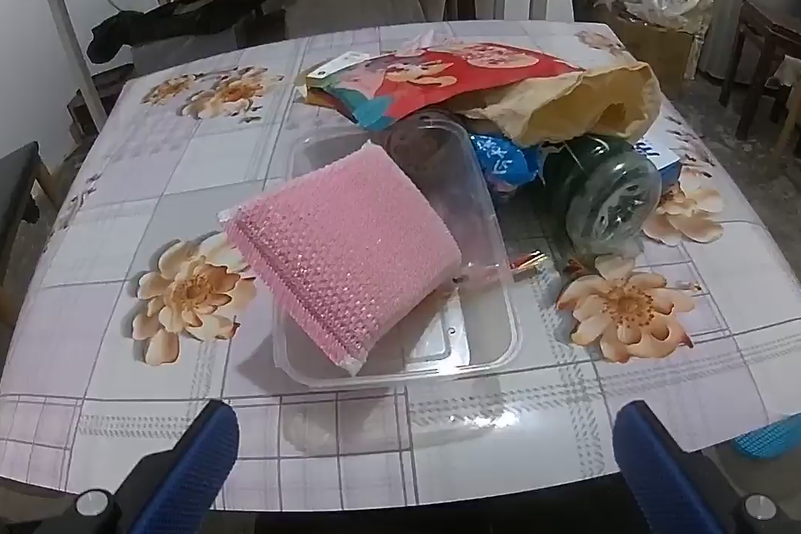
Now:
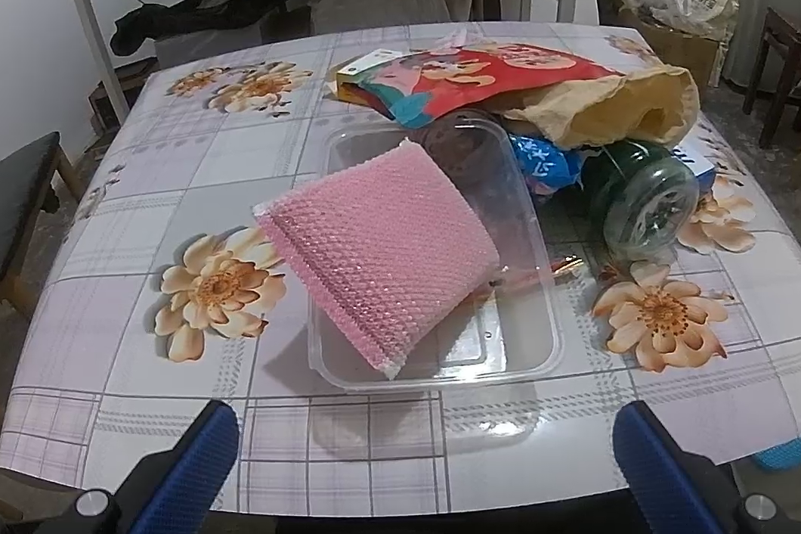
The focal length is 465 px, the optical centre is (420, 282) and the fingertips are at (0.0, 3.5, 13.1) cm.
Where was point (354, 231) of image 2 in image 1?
[316, 233]
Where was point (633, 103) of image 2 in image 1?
[594, 98]
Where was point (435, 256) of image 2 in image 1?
[395, 255]
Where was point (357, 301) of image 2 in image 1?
[318, 301]
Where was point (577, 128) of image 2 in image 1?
[536, 125]
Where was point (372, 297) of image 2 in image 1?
[332, 297]
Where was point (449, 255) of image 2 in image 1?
[409, 254]
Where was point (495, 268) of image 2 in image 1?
[458, 265]
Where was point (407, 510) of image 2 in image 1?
[376, 503]
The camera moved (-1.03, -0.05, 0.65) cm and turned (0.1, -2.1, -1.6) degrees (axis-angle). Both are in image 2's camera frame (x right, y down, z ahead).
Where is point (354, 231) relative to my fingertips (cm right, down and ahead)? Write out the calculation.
In image 1: (316, 233)
Lens distortion: too large to triangulate
Depth ~ 19.3 cm
Right of the camera = (x - centre x) * depth / focal length = (354 - 420) * 19.3 / 465 = -2.7 cm
Down from the camera = (y - centre y) * depth / focal length = (231 - 282) * 19.3 / 465 = -2.1 cm
From the fingertips = (right, down, depth) - fingertips = (-2.7, -2.1, 19.3) - (0.0, 3.5, 13.1) = (-2.7, -5.6, 6.2) cm
If I closed now, would that point be between the fingertips? no
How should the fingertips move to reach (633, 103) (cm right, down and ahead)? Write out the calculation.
In image 1: (594, 98)
Lens distortion: too large to triangulate
Depth ~ 22.9 cm
Right of the camera ~ 12.0 cm
Down from the camera ~ -10.1 cm
From the fingertips = (right, down, depth) - fingertips = (12.0, -10.1, 22.9) - (0.0, 3.5, 13.1) = (12.0, -13.6, 9.8) cm
If I closed now, would that point be between the fingertips? no
